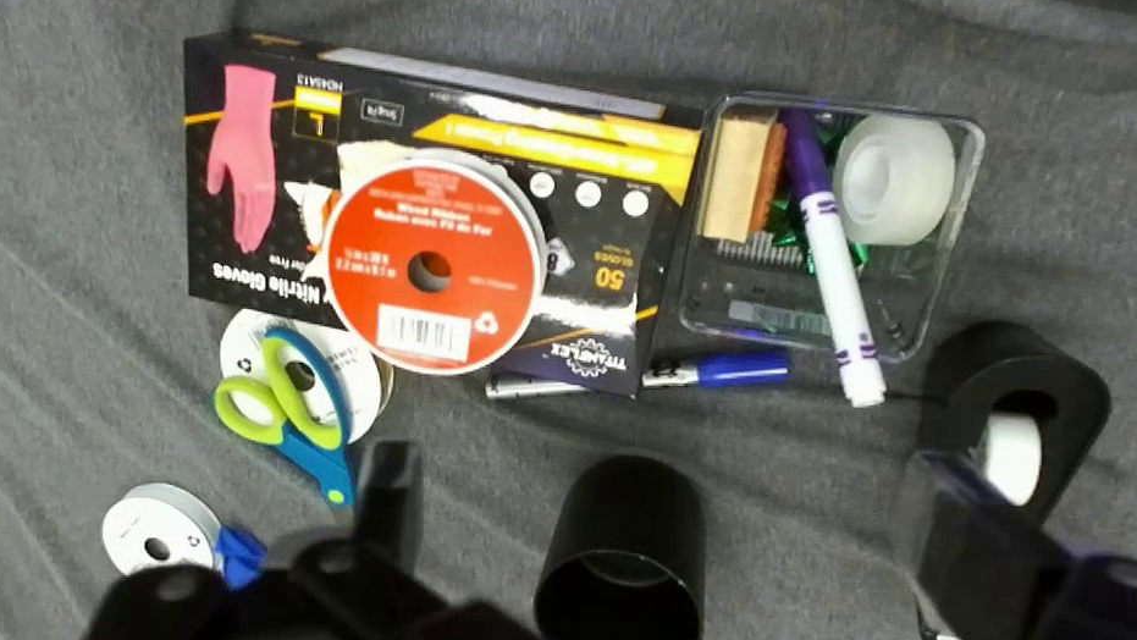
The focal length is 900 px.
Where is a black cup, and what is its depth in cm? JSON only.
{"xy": [618, 595], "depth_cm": 48.9}
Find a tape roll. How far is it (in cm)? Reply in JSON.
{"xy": [895, 167], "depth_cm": 36.0}
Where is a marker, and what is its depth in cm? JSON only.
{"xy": [862, 381], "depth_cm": 36.1}
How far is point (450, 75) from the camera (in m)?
0.42
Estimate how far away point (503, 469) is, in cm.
53.9
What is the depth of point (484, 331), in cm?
40.7
